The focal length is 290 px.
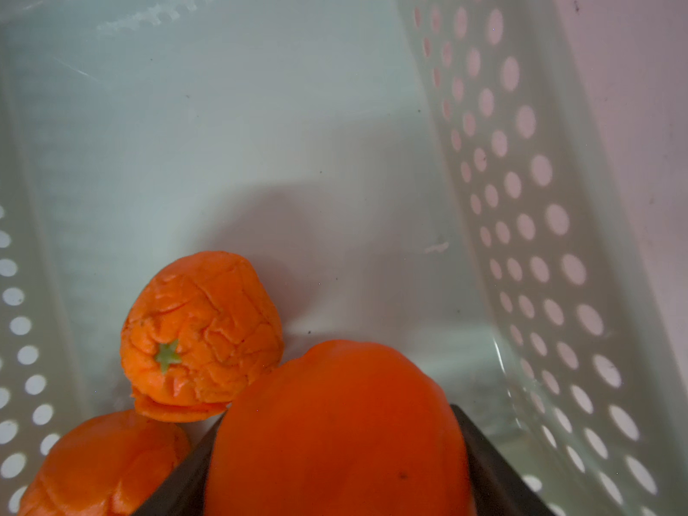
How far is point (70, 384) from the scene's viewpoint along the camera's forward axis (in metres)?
0.16

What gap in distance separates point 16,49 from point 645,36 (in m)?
0.35

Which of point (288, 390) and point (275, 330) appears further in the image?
point (275, 330)

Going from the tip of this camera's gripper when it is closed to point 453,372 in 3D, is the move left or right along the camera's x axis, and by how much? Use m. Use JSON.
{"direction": "right", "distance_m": 0.056}

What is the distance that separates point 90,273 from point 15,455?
0.273 feet

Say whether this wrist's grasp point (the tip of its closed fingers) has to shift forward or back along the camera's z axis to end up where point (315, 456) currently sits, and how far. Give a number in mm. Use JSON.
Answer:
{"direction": "back", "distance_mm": 38}

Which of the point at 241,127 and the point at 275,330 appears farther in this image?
the point at 241,127

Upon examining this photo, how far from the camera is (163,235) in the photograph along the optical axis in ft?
0.54

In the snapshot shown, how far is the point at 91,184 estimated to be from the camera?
16.8cm

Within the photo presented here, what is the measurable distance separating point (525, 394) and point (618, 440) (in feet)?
0.17

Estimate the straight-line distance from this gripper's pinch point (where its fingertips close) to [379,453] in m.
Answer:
0.04

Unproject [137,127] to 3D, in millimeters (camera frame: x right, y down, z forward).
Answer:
(-120, -71, 168)

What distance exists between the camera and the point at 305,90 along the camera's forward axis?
16.1cm

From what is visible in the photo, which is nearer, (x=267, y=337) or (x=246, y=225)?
(x=267, y=337)

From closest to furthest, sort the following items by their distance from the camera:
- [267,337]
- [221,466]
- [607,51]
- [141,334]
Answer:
[221,466], [141,334], [267,337], [607,51]

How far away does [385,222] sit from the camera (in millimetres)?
156

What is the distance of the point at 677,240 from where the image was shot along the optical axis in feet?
0.48

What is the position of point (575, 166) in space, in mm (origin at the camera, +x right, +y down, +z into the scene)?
(60, -22, 75)

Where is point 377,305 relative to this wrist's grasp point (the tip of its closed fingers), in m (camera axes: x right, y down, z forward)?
(0.017, -0.027, 0.060)

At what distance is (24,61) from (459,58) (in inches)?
9.73

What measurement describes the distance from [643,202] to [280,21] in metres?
0.21

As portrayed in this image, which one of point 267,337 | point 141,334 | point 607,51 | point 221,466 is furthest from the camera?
point 607,51

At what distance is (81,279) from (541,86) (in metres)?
0.23

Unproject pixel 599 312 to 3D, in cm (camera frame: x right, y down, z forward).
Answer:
(7.2, 1.4, 8.1)

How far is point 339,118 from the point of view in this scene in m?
0.16

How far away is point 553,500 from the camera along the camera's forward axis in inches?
4.88

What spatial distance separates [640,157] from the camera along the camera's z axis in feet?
0.49
